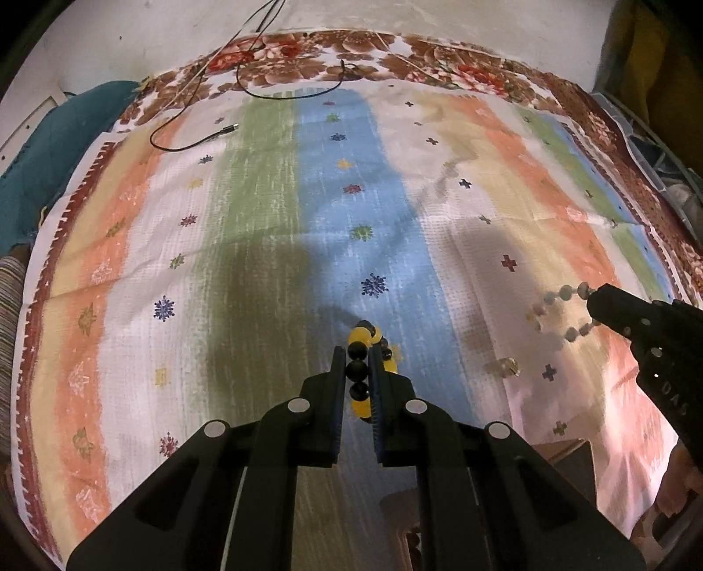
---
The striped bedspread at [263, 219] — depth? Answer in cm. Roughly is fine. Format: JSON {"value_cm": 25}
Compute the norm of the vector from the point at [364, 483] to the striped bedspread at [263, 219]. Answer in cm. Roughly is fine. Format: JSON {"value_cm": 25}
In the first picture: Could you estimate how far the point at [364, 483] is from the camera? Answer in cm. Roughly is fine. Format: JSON {"value_cm": 15}
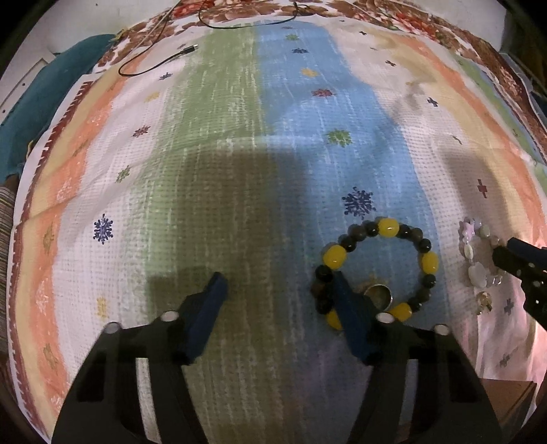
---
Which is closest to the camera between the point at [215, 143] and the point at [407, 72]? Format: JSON {"value": "point at [215, 143]"}
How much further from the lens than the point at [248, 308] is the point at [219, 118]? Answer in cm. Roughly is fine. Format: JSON {"value_cm": 5}
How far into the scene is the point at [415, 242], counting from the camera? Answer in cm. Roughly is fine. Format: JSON {"value_cm": 12}
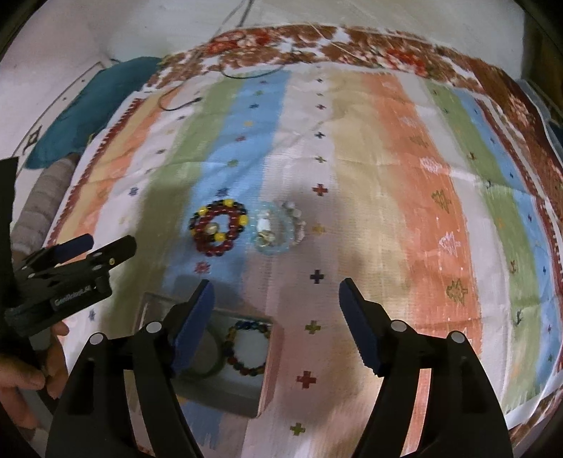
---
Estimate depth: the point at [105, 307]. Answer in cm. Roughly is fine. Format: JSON {"value_cm": 23}
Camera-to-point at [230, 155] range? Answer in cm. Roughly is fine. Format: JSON {"value_cm": 34}
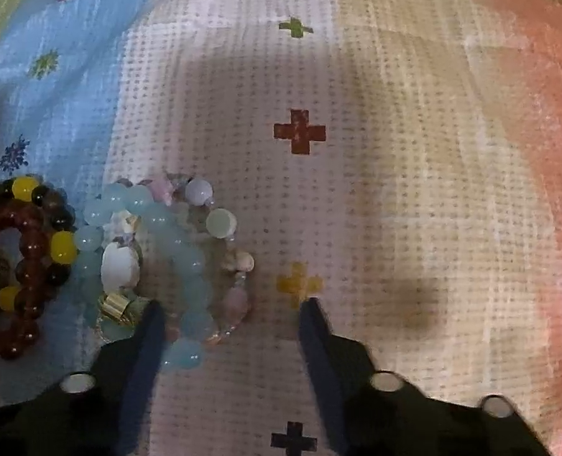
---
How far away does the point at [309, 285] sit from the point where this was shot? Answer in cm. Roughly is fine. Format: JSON {"value_cm": 13}
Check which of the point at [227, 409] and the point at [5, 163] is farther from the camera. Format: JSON {"value": "point at [5, 163]"}
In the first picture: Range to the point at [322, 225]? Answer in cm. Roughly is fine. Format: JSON {"value_cm": 25}
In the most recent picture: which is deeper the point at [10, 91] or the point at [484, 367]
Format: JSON {"value": "point at [10, 91]"}
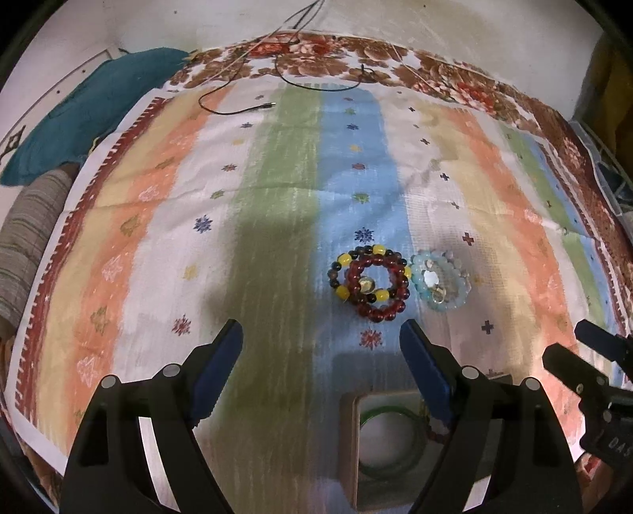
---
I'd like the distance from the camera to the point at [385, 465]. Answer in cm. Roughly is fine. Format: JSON {"value_cm": 15}
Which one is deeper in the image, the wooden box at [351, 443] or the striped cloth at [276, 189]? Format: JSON {"value": "striped cloth"}
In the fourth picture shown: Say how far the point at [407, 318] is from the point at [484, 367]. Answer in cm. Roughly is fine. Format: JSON {"value_cm": 4}
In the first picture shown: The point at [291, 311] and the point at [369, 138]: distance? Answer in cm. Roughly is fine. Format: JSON {"value_cm": 26}
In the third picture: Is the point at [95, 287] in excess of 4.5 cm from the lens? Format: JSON {"value": true}
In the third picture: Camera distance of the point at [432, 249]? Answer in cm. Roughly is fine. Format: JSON {"value_cm": 23}
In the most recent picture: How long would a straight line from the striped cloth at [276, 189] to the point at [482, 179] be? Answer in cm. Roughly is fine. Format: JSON {"value_cm": 35}
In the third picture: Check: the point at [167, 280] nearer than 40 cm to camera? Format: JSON {"value": true}
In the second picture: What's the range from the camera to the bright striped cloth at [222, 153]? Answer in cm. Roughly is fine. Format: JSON {"value_cm": 14}
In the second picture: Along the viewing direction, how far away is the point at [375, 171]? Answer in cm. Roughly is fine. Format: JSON {"value_cm": 13}
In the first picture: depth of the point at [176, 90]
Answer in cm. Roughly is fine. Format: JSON {"value_cm": 41}
